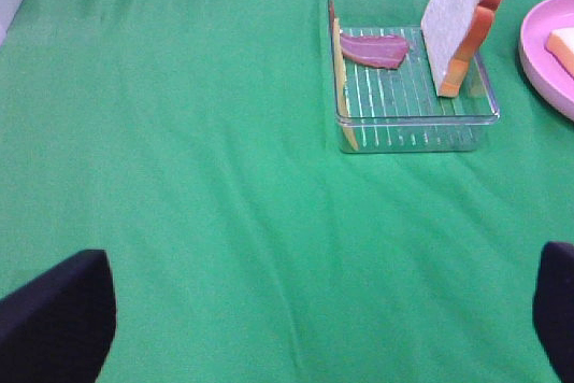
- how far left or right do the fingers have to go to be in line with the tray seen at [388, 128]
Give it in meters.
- Right: 0.058 m
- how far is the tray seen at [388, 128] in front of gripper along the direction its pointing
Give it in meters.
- 0.307 m
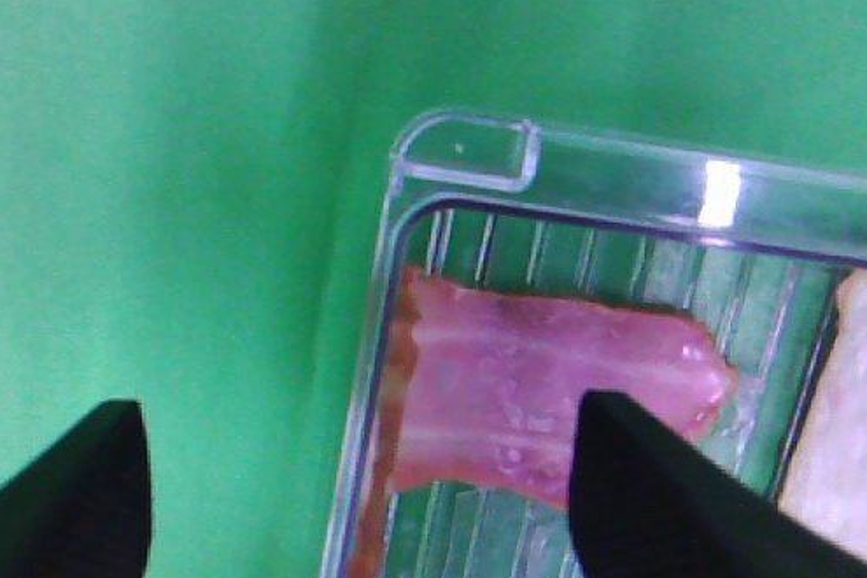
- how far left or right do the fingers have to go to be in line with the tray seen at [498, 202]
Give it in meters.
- Right: 0.022 m
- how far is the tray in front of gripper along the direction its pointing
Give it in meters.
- 0.025 m
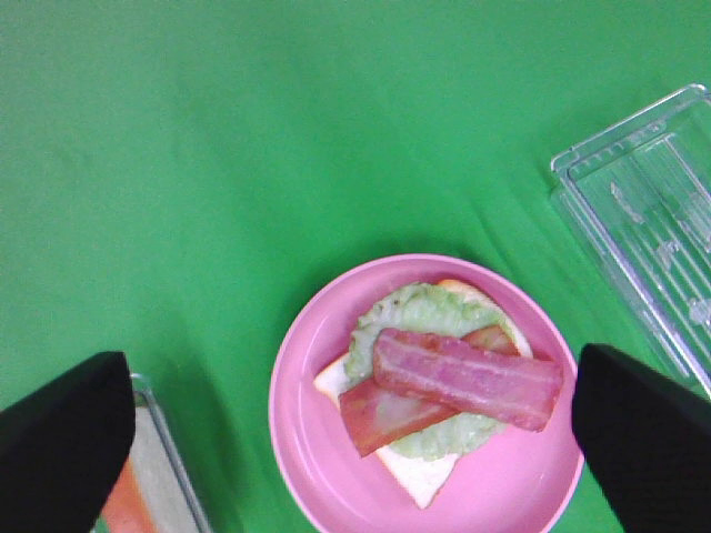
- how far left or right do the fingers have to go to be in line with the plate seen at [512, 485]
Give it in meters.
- Right: 0.110 m
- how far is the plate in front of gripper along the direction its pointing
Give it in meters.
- 0.187 m
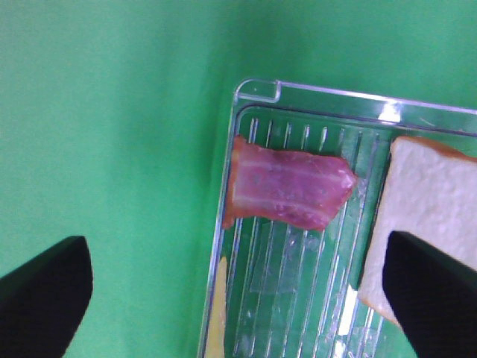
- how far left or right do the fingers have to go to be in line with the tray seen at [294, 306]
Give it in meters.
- Right: 0.040 m
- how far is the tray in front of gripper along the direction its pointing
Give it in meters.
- 0.096 m
